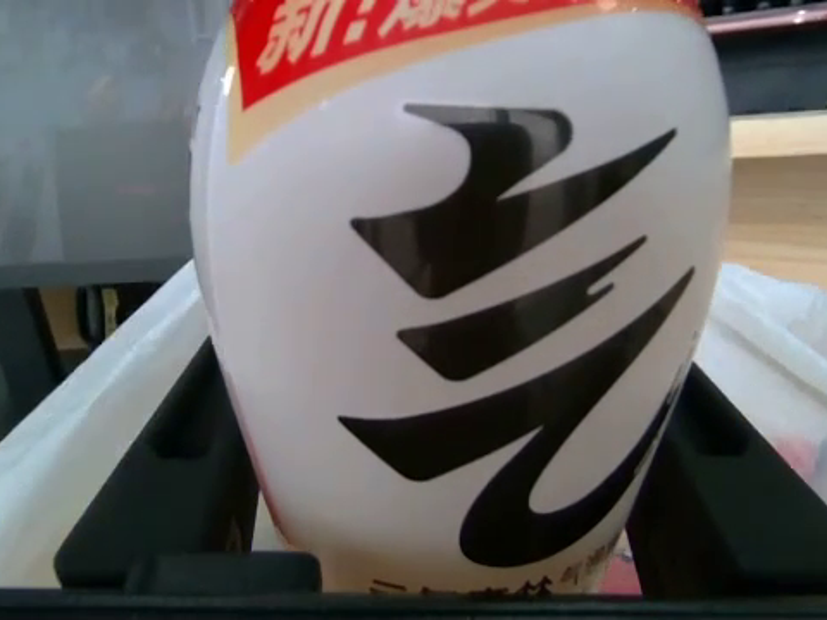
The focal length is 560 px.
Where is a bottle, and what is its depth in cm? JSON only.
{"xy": [466, 161], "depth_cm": 5.4}
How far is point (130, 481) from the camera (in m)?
0.075
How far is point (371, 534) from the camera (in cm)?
7.6
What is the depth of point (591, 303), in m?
0.062
